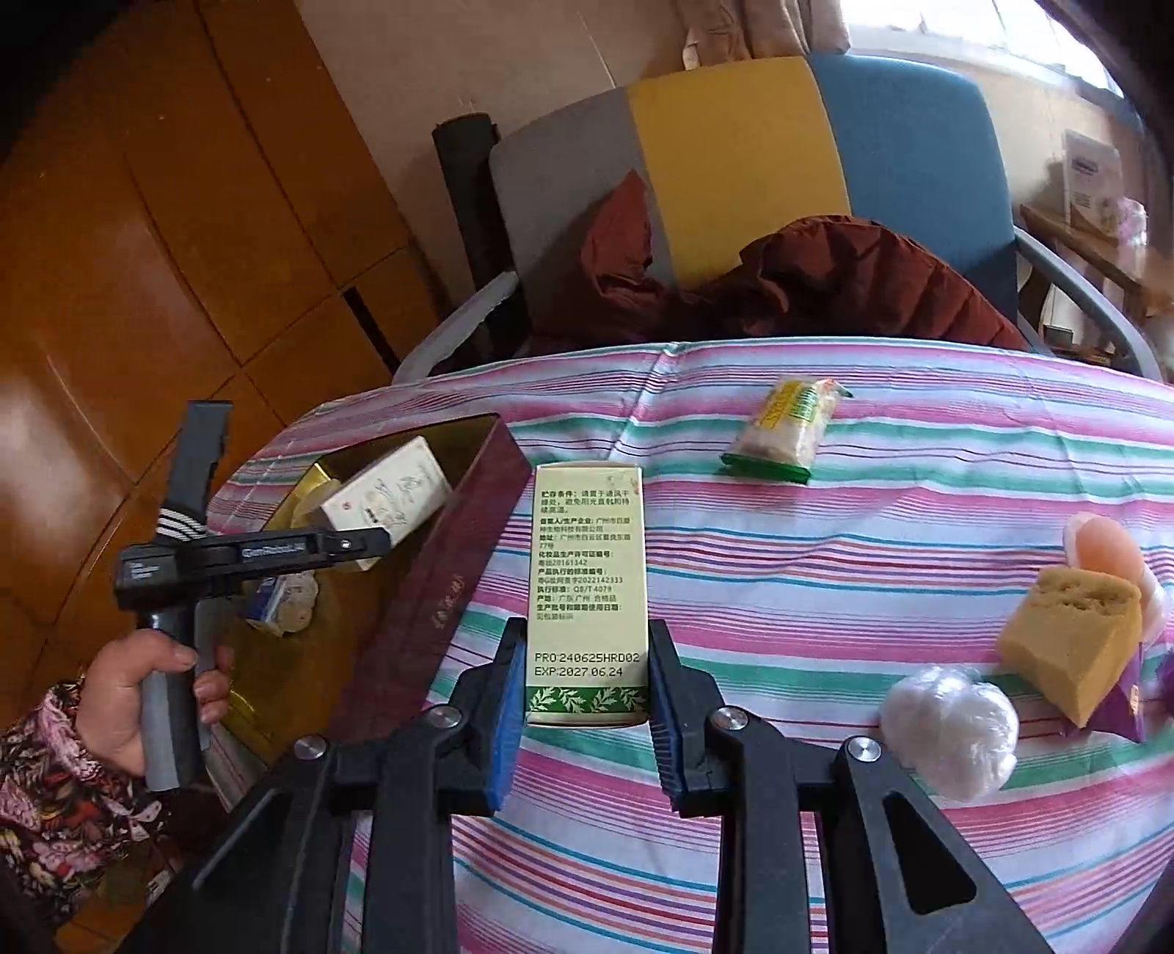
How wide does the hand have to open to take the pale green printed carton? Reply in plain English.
1.2 in wide.
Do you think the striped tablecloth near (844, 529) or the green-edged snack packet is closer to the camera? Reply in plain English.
Pretty sure it's the striped tablecloth.
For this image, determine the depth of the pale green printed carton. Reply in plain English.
Its depth is about 4.3 in.
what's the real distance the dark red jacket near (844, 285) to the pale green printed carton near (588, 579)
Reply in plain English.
Estimated: 20.7 in.
